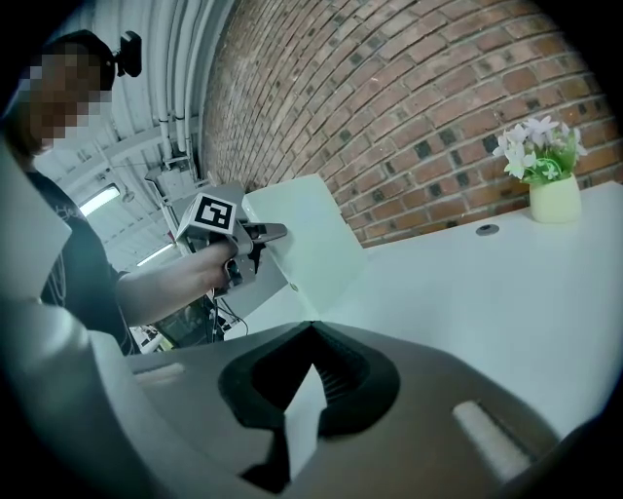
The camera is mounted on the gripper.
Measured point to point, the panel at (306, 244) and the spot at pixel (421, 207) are 37.2 centimeters apart.
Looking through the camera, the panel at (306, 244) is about 35.2 centimeters away.
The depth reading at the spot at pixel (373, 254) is 49.9 centimeters.
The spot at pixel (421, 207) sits 38.2 centimeters from the camera.
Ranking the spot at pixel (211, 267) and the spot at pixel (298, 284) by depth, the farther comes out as the spot at pixel (298, 284).
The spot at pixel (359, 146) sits 41.5 centimeters from the camera.
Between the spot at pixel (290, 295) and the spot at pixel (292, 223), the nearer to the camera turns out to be the spot at pixel (292, 223).
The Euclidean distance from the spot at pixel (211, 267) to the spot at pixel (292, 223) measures 19.9 centimeters.
